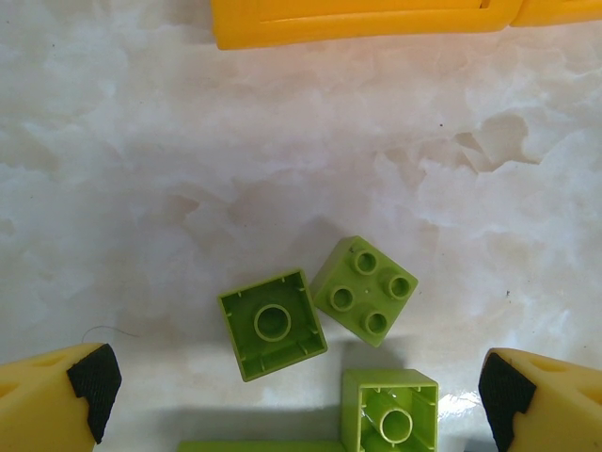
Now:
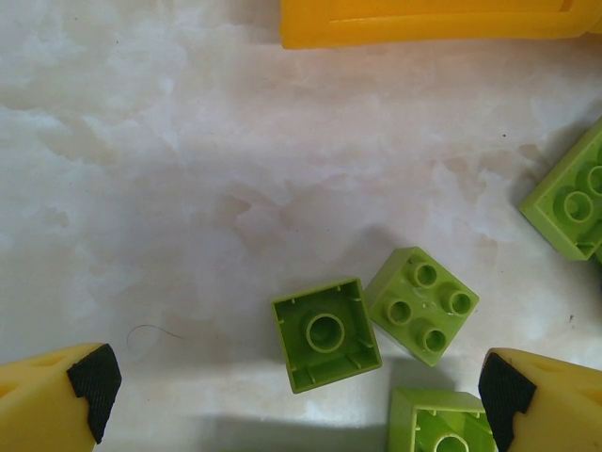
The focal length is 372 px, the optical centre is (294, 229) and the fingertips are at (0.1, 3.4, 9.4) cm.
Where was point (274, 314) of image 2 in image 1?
[221, 308]
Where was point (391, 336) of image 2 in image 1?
[337, 321]
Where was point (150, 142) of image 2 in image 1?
[93, 146]
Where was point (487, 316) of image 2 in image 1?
[431, 297]
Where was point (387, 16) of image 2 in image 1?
[317, 16]
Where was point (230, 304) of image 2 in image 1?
[183, 301]
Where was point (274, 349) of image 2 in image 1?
[225, 341]
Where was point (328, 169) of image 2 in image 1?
[273, 165]
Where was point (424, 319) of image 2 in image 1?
[366, 304]
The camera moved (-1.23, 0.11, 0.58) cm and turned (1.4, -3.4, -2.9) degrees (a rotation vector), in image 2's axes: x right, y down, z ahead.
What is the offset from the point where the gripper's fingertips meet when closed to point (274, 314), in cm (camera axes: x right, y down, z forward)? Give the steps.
Same point in image 1: (221, 308)
Lens distortion: small
With the camera's turn undone = (221, 308) rotated by (-1.4, 3.4, 2.9) degrees = (239, 313)
Shift in x = 239 - 274 = -35 px
Pixels from centre = 239 - 294 = -55 px
Depth = (focal length × move right - pixels from centre × move ahead) / shift = (372 × (-1.23) - (-55) × 0.58) / (-35) = (-457.56 - (-31.9)) / (-35) = -425.66 / (-35) = 12.2 cm
Right of the camera = (x - centre x) × depth / focal length = (274 - 294) × 12.2 / 372 = -0.7 cm
Down from the camera = (y - centre y) × depth / focal length = (314 - 229) × 12.2 / 372 = 2.8 cm
From the fingertips = (right, down, depth) - fingertips = (-0.7, 2.8, 12.2) - (0.1, 3.4, 9.4) = (-0.8, -0.6, 2.8) cm
Between the fingers? no
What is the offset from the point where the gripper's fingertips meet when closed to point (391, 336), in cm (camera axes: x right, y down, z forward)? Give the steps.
Same point in image 1: (337, 321)
Lens distortion: small
With the camera's turn undone = (337, 321) rotated by (-1.4, 3.4, 2.9) degrees = (355, 334)
Shift in x = 355 - 391 = -36 px
Pixels from centre = 355 - 294 = 61 px
Depth = (focal length × move right - pixels from centre × move ahead) / shift = (372 × (-1.23) - 61 × 0.58) / (-36) = (-457.56 - 35.38) / (-36) = -492.94 / (-36) = 13.7 cm
Right of the camera = (x - centre x) × depth / focal length = (391 - 294) × 13.7 / 372 = 3.6 cm
Down from the camera = (y - centre y) × depth / focal length = (336 - 229) × 13.7 / 372 = 3.9 cm
From the fingertips = (right, down, depth) - fingertips = (3.6, 3.9, 13.7) - (0.1, 3.4, 9.4) = (3.5, 0.5, 4.3) cm
Between the fingers? no
